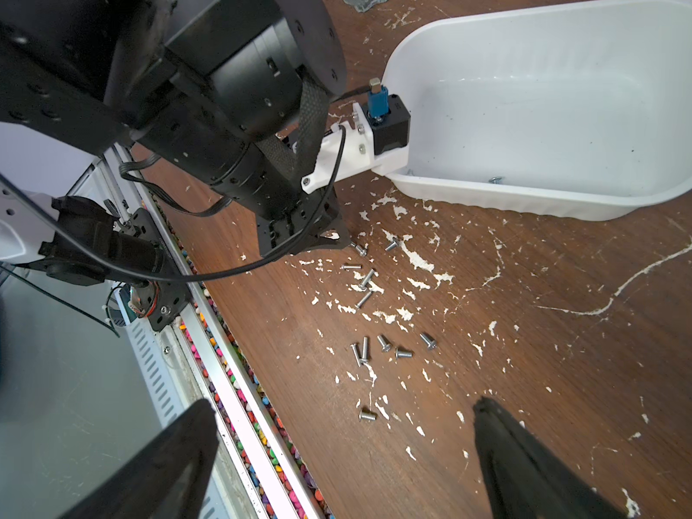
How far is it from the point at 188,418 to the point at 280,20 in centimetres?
13.5

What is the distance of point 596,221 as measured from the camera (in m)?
0.257

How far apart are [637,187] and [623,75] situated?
103 mm

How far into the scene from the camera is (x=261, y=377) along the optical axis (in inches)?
13.29

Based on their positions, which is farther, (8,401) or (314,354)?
(8,401)

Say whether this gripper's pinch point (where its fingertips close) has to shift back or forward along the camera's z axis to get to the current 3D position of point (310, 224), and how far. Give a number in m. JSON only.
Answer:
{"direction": "forward", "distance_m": 0.119}

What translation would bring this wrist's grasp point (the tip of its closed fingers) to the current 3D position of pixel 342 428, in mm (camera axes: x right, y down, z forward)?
(-3, 109, 198)

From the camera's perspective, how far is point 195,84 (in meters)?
0.123

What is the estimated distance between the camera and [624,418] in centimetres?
22.4

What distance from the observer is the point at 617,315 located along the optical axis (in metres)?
0.238

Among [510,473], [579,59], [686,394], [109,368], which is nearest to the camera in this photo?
[510,473]

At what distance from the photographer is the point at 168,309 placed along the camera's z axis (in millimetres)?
393

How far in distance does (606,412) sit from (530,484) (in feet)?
0.753

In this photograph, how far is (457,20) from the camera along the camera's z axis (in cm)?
27.3

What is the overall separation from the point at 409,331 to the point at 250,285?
20.5 cm

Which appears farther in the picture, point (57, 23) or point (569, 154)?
point (569, 154)

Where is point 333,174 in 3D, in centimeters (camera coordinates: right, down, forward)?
(-0.9, -5.6, 20.1)

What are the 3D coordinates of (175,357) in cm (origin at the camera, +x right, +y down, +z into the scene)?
(-22.4, 11.9, 38.2)

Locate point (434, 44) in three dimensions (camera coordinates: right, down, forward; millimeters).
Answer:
(89, -203, 291)

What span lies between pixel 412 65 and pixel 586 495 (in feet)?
1.087

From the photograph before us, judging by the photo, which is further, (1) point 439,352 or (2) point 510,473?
(1) point 439,352

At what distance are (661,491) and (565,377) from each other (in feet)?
0.266

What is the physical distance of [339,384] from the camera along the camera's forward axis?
305 millimetres

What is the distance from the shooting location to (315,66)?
12.6 cm

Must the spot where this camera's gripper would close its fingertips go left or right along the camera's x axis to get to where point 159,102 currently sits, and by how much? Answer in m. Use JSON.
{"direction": "left", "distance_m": 0.083}

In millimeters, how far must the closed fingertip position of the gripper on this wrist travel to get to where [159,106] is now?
145

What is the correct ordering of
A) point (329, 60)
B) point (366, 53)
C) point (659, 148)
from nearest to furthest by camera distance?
point (329, 60) < point (659, 148) < point (366, 53)
